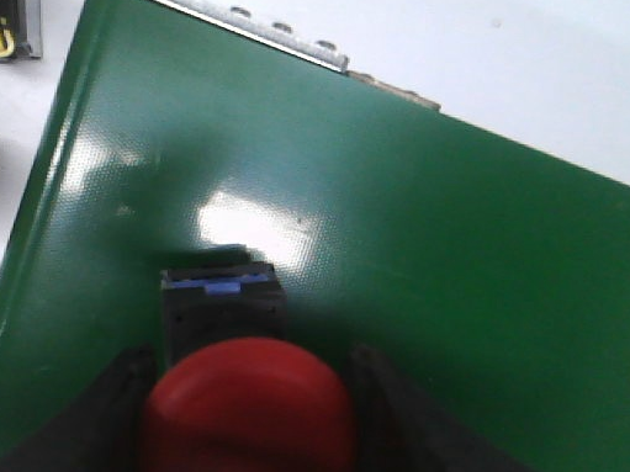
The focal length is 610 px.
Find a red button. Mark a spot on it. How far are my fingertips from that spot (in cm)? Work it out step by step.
Where the fingertips would meet: pixel (246, 427), depth: about 11.6 cm
Red button: pixel (249, 445), depth: about 10.3 cm
Ahead = object depth - fingertip depth = 10.3 - 11.6 = -1.3 cm
Right of the fingertips: about 0.1 cm
Down from the fingertips: about -0.1 cm
Distance = sqrt(ahead^2 + right^2 + down^2) = sqrt((-1.3)^2 + 0.1^2 + (-0.1)^2) = 1.3 cm
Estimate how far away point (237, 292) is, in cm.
14.4
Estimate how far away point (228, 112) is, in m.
0.181
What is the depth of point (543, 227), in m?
0.197
